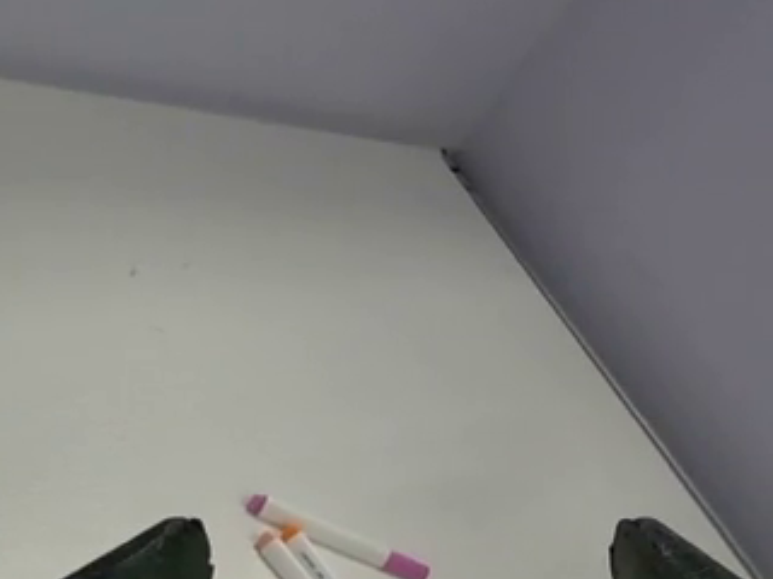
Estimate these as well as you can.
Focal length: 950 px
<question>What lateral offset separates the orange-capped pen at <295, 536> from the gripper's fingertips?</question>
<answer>left: 8.0 cm</answer>
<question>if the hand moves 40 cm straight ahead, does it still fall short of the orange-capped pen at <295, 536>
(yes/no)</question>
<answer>no</answer>
